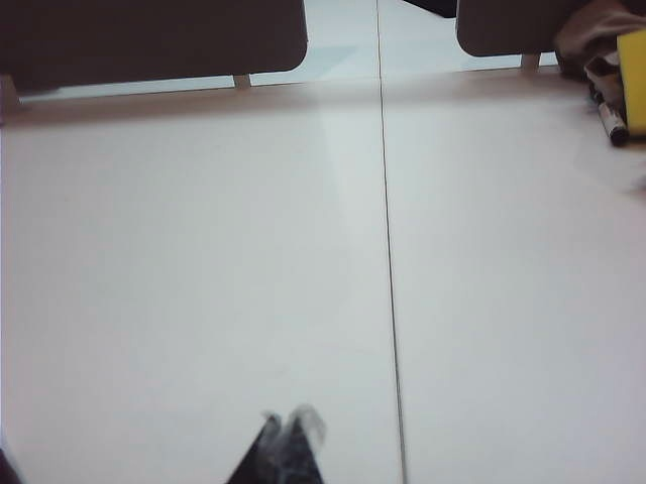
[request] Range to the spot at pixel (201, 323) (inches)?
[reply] 11.5
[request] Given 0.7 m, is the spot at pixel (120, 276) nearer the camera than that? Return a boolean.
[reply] true
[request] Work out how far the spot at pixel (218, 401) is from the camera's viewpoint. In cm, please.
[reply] 24.3
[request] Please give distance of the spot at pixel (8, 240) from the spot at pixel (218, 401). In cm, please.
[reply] 27.8
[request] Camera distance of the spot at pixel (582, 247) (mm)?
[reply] 316
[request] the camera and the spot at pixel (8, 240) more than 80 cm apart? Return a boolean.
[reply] false
